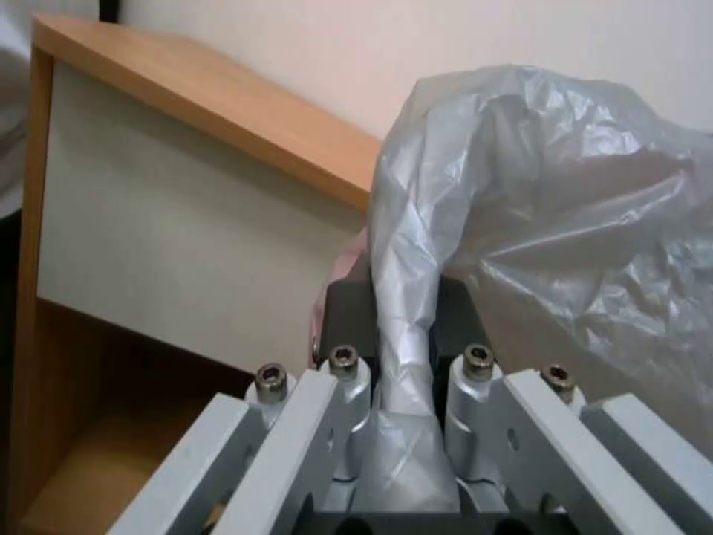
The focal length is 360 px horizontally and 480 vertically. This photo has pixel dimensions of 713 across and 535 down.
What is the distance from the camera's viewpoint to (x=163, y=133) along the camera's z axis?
0.838 feet

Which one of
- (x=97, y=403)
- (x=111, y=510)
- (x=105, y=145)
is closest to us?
(x=105, y=145)

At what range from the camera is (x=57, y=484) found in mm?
403

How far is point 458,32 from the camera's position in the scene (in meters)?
0.564

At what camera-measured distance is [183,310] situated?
0.299 m

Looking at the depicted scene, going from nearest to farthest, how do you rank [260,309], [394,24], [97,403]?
[260,309]
[97,403]
[394,24]

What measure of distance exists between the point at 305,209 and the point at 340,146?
0.113 m

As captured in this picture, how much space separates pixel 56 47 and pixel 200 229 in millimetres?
118

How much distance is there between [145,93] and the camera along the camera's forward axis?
23.4 centimetres

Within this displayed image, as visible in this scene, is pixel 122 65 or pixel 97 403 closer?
pixel 122 65

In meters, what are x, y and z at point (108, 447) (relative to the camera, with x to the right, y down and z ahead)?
(-0.313, 0.171, 0.453)

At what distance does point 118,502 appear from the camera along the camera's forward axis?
416 millimetres

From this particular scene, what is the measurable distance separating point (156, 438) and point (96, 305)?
10.11 inches

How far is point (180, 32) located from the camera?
0.522m

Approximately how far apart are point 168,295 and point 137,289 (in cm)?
2.4

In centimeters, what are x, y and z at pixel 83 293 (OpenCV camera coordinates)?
(-21.7, 1.6, 28.6)

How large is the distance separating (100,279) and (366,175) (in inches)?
8.80

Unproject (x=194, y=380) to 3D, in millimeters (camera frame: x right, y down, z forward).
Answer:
(-262, 137, 588)

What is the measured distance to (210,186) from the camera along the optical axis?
0.890ft

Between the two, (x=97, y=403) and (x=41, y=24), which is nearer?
(x=41, y=24)

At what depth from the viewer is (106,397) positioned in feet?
1.632

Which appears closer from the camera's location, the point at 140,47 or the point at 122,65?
the point at 122,65

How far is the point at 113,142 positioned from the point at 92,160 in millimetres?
19
